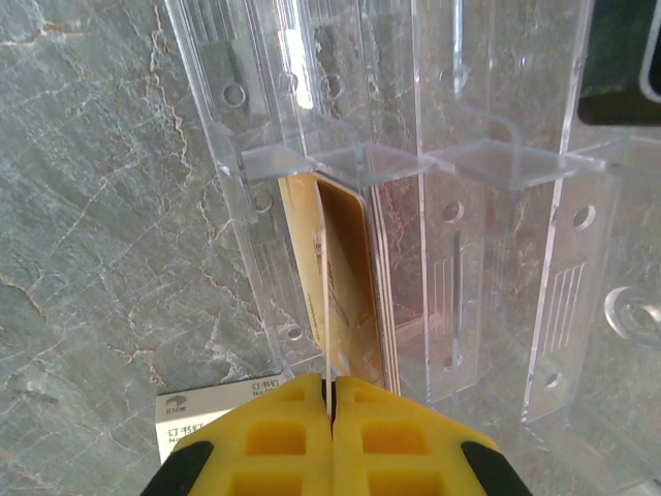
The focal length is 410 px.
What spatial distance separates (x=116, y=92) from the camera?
11.5 centimetres

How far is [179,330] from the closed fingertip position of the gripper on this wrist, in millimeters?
88

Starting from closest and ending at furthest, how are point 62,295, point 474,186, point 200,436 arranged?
1. point 200,436
2. point 62,295
3. point 474,186

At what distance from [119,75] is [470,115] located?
121 millimetres

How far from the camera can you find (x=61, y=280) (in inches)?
5.25

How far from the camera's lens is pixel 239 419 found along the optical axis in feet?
0.230

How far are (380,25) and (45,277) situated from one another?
13.7 cm

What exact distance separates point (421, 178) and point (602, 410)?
29.0 cm

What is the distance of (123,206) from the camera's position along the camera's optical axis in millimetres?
129

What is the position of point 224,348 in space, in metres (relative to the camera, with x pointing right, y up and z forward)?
(-0.046, -0.043, 0.168)

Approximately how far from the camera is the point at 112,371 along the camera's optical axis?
0.155 metres

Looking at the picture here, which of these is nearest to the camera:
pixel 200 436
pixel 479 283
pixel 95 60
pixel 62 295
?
pixel 200 436

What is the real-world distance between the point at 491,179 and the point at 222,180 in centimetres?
11.0

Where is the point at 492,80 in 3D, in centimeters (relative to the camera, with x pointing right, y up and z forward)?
(5.9, 6.2, 15.1)

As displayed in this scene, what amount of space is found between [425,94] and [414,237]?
0.055m

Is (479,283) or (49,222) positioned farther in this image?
(479,283)

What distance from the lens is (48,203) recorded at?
12.2 cm

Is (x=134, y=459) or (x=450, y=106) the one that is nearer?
(x=450, y=106)

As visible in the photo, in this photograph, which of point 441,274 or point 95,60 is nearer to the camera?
point 95,60

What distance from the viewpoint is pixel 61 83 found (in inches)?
4.33

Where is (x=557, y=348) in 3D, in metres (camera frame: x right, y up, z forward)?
(0.143, -0.067, 0.257)

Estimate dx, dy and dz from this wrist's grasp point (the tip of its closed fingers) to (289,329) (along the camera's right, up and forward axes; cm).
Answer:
(-2.0, -0.1, 8.0)

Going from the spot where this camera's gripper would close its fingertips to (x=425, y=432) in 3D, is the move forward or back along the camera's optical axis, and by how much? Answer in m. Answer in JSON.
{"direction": "back", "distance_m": 0.026}

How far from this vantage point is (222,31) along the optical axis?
0.384 feet

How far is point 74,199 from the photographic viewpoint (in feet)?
0.406

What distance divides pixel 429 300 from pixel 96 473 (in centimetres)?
16.5

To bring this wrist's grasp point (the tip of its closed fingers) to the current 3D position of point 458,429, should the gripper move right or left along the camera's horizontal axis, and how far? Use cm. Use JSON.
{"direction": "right", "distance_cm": 2.0}
